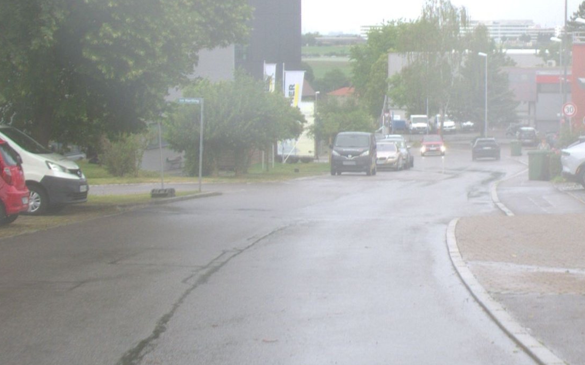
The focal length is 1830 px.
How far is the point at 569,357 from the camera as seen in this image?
13347mm

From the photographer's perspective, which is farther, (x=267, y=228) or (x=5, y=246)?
(x=267, y=228)

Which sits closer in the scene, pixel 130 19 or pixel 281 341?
pixel 281 341

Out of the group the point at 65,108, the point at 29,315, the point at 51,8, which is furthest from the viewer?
the point at 65,108

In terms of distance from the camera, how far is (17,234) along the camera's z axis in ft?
96.6

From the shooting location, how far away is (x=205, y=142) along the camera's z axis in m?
66.3

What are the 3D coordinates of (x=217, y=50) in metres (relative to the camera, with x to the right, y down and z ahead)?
(-1.60, -2.79, 38.93)

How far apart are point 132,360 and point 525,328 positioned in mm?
4128

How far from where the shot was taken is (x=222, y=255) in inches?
985

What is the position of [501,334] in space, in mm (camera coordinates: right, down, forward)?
(1729, 1253, 15113)

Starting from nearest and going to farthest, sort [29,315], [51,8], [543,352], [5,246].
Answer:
[543,352] → [29,315] → [5,246] → [51,8]

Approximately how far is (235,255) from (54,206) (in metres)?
10.8

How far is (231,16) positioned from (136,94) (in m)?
2.65

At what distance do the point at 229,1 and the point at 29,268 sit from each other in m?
17.8

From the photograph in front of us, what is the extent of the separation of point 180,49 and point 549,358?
955 inches

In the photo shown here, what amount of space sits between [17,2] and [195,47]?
8659mm

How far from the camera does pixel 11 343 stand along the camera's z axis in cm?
1383

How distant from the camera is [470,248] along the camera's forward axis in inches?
1077

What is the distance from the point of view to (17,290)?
18.7 metres

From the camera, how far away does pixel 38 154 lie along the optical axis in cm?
3522

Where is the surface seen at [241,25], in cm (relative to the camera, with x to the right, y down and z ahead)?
(-111, -339, 3961)

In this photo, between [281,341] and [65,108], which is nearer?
[281,341]

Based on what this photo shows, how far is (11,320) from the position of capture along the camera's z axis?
15.7 m
